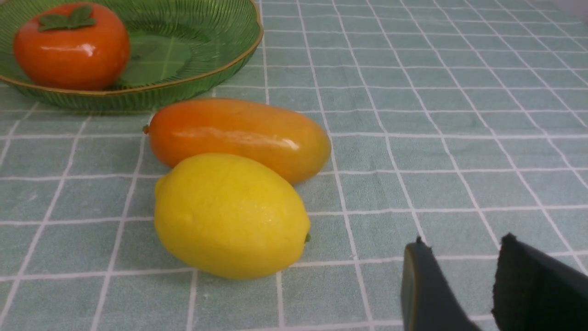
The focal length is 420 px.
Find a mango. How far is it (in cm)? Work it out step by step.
Position in the image: (239, 138)
Opposite edges: (148, 125), (330, 150)
Size in the image = √((330 - 148)² + (150 - 125)²) = 184 px
Physical size ≈ 11.9 cm
Depth = focal length × physical size / size in the image = 420 × 11.9 / 184 = 27.2 cm
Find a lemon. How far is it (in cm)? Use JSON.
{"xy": [229, 215], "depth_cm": 20.2}
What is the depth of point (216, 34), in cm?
44.6
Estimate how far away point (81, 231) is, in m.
0.259
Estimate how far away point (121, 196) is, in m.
0.282
